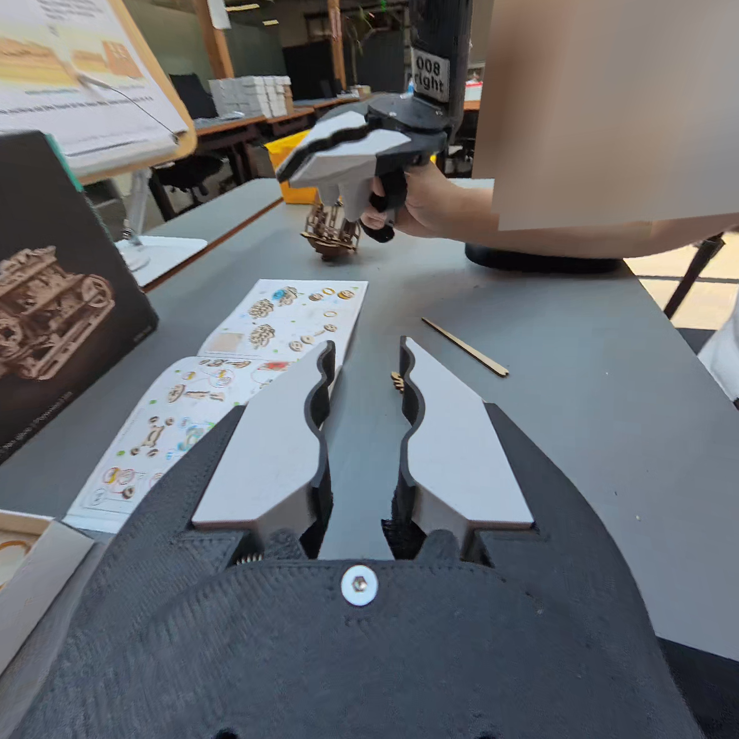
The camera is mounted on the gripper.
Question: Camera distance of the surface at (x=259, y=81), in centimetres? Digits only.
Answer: 260.7

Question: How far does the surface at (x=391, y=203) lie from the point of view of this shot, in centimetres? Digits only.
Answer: 27.4

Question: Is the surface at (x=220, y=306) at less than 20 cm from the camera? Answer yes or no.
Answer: No

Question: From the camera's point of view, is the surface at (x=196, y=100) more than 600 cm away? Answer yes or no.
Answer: No

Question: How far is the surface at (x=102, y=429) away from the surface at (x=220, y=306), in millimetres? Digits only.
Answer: 174

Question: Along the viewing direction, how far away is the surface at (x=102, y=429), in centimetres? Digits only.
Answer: 23.7

